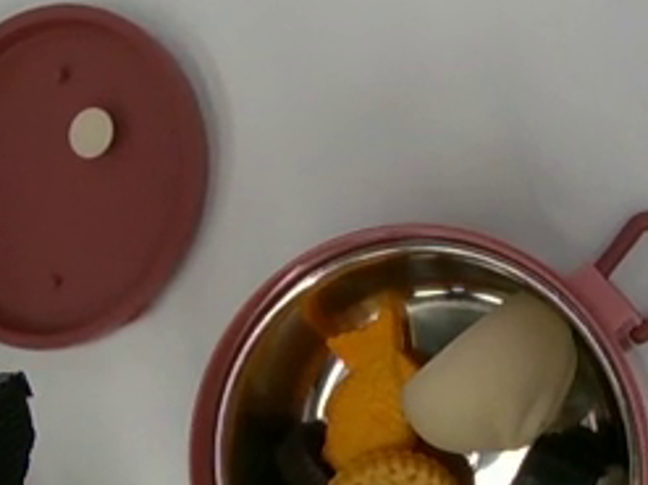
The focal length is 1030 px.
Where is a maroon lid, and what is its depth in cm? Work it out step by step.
Pixel: (59, 166)
Edges: (60, 6), (60, 344)
Size in the image = 344 − 6 = 338 px
Physical size ≈ 14.2 cm
Depth = focal length × physical size / size in the image = 1030 × 14.2 / 338 = 43.3 cm
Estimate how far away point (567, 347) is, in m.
0.315
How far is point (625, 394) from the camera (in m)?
0.295
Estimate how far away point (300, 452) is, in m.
0.360
